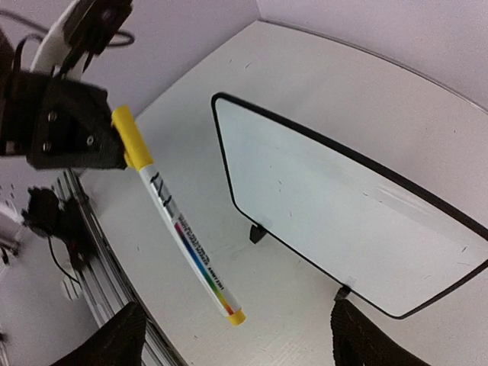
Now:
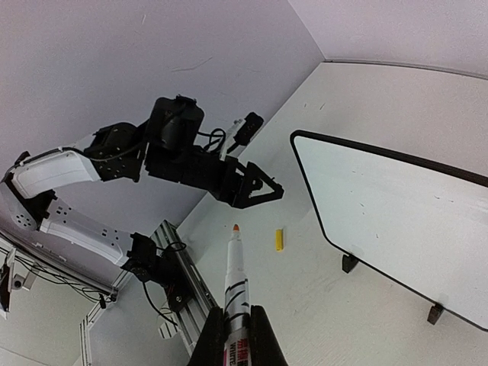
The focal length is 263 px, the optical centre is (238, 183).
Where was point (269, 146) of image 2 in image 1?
[185, 97]
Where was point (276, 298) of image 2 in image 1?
[180, 261]
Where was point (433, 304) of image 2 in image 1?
[341, 286]
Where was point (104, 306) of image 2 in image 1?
[7, 263]
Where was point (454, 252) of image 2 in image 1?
[370, 245]
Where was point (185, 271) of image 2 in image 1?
[87, 226]
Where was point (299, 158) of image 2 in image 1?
[217, 121]
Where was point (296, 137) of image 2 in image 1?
[218, 99]
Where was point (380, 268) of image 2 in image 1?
[289, 243]
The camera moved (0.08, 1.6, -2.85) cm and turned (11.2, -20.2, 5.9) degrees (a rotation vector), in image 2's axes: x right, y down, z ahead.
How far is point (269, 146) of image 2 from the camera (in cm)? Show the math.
Same point in image 1: (185, 97)
Lens distortion: small
Corrected for the turn = (185, 97) rotated by (-11.2, 20.2, -5.9) degrees = (274, 153)
Parallax in y = 153 - 146 = 7 px, too small to triangulate
Estimated depth ≈ 69.3 cm
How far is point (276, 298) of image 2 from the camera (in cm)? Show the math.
Same point in image 1: (180, 261)
Lens distortion: too large to triangulate
Estimated depth ≈ 42.4 cm
